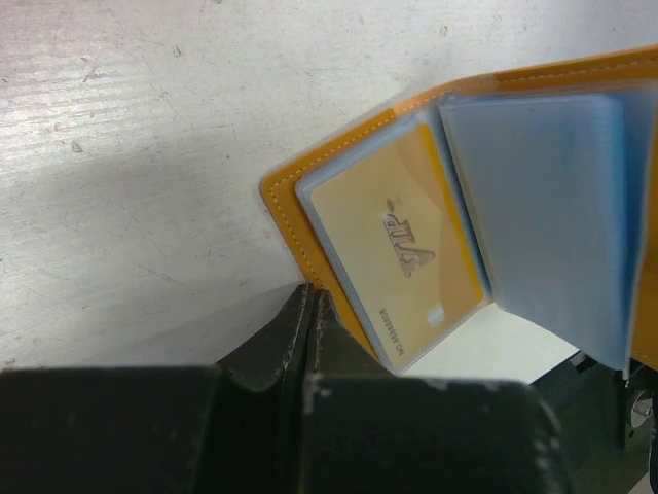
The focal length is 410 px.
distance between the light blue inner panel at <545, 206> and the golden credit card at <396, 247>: 5.3 centimetres
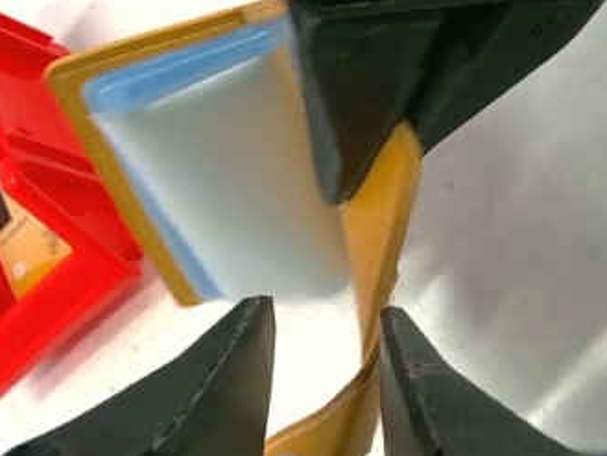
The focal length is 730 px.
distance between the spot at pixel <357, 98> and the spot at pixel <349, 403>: 6.4 centimetres
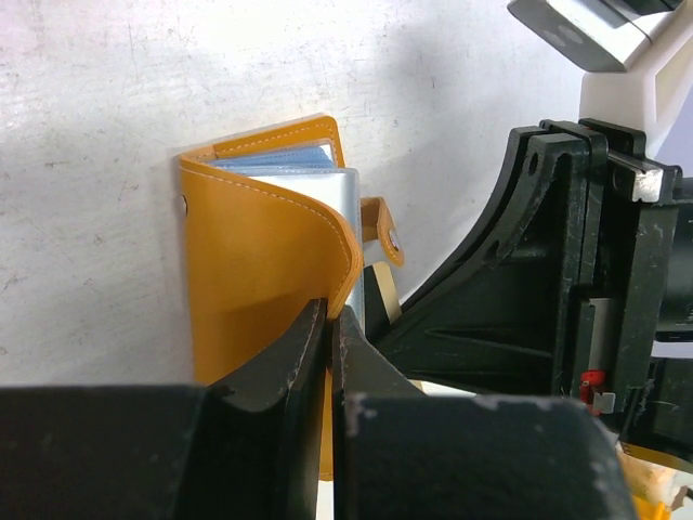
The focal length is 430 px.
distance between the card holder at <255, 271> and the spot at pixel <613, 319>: 11.9 centimetres
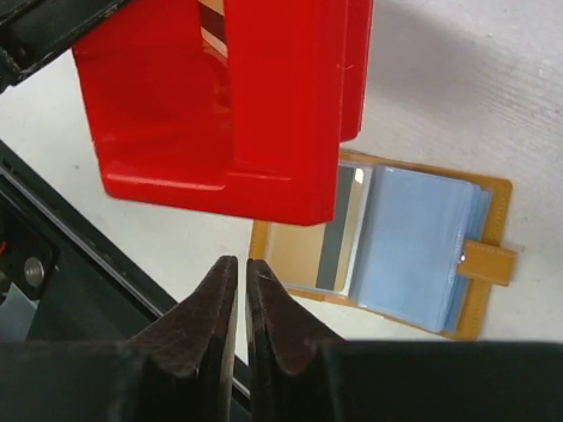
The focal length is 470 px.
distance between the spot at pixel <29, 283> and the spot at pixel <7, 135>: 16.2 centimetres
